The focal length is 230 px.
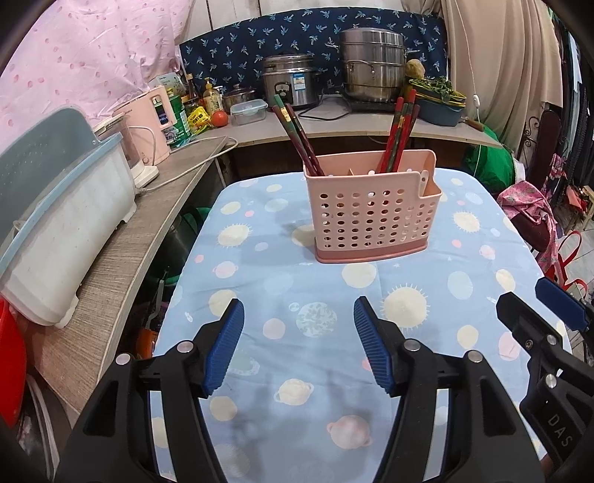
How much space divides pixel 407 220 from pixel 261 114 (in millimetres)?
769

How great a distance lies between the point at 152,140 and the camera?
557 millimetres

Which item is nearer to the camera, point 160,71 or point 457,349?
point 457,349

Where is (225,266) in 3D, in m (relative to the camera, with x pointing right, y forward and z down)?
(-0.119, 0.364, 0.042)

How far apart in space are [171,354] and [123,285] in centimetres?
30.7

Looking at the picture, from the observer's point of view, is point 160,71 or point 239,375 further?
point 160,71

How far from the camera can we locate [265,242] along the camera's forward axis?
1.284 feet

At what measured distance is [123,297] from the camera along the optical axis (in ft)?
0.842

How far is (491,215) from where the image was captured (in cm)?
35.6

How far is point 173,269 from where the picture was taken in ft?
1.904

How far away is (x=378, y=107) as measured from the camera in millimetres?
750

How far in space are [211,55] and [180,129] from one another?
0.592m

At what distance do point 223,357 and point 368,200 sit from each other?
233 mm

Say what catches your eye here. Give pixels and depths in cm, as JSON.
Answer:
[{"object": "tablecloth", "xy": [334, 371], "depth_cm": 23.0}]

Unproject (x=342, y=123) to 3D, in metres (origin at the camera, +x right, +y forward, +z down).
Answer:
(0.153, 0.691, -0.395)

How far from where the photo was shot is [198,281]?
347 millimetres

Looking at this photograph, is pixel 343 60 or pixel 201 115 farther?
pixel 201 115

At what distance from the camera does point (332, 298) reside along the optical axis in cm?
29.8
